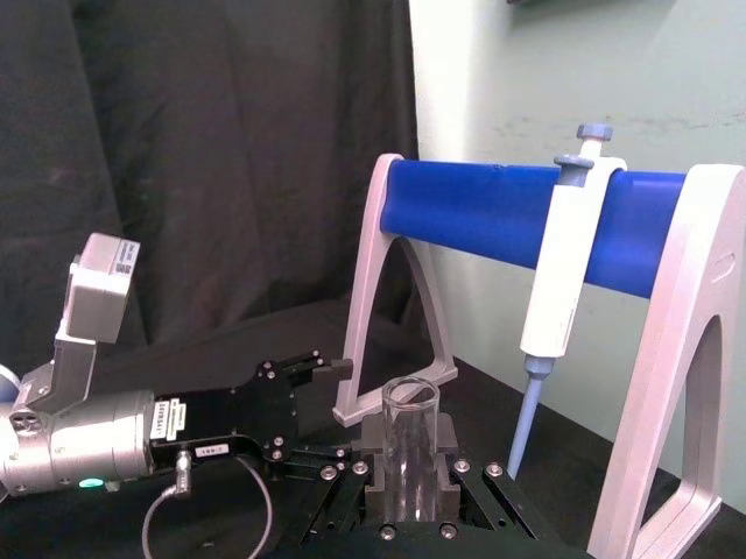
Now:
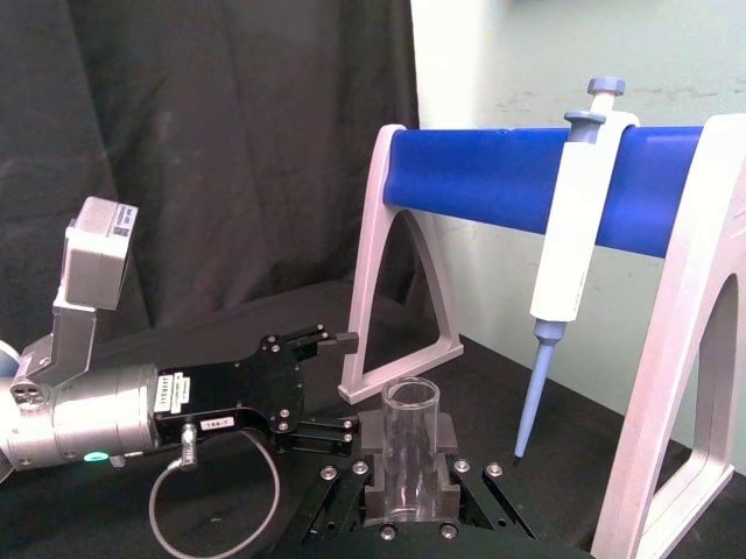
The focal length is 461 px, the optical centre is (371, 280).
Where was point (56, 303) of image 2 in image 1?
[58, 336]
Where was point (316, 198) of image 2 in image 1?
[315, 218]
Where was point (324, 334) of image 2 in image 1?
[319, 361]
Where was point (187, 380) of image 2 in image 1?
[183, 406]
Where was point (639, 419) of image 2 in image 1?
[625, 455]
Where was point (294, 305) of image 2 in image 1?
[291, 324]
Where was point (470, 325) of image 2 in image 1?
[465, 347]
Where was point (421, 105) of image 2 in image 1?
[420, 127]
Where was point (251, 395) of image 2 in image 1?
[245, 422]
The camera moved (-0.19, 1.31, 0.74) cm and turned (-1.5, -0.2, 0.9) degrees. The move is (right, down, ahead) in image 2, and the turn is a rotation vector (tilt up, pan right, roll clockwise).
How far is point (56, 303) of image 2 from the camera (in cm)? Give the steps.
In image 1: (58, 336)
Lens distortion: small
Without the rotation = (58, 336) rotated by (1.5, 0.2, -0.9) degrees = (62, 329)
Parallax in y = 329 - 303 = 26 px
Pixels from centre = 329 - 280 = 49 px
Depth = (focal length * move down - pixels from centre * move ahead) / parallax = (461 * 1.31 - 49 * 0.74) / 26 = (603.91 - 36.26) / 26 = 567.65 / 26 = 21.8 cm
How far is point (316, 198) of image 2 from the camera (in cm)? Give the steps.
In image 1: (315, 218)
Lens distortion: small
Without the rotation = (315, 218) rotated by (1.5, 0.2, -0.9) degrees = (315, 207)
Parallax in y = 207 - 198 = 9 px, too small to triangulate
Depth by eye ≈ 78.0 cm
